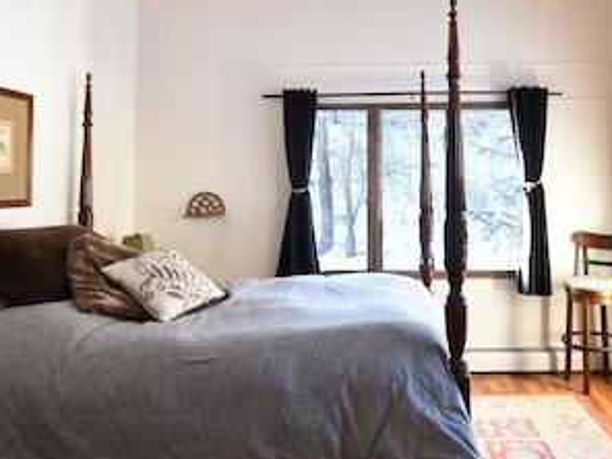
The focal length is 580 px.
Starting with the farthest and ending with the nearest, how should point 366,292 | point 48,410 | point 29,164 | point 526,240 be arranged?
point 526,240 → point 29,164 → point 366,292 → point 48,410

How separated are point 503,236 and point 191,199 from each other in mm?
2307

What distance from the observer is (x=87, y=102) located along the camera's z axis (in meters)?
3.70

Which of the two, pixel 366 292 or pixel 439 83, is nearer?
pixel 366 292

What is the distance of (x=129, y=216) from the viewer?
4455mm

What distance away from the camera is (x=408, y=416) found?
1.98m

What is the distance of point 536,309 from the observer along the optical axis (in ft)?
13.5

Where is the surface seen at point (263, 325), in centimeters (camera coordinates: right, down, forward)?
(-14, 34, 226)

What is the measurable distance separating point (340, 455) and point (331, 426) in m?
0.10

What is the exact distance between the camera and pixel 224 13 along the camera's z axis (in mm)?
4299

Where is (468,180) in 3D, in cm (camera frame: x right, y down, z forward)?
(123, -37, 425)

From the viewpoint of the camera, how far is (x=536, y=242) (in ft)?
13.0

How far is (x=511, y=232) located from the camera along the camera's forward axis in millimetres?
4194

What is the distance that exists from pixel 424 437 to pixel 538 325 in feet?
8.21

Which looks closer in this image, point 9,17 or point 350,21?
point 9,17

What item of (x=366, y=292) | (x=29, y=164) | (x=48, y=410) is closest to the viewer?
(x=48, y=410)

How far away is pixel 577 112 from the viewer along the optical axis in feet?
13.0

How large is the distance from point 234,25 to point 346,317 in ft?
9.32

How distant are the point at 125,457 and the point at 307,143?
2.55 m

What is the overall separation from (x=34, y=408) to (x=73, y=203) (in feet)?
6.25

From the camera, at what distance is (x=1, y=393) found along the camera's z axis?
84.2 inches

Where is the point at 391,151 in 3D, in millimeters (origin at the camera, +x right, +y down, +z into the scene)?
(656, -587, 4274)

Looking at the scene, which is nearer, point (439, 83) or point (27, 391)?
point (27, 391)
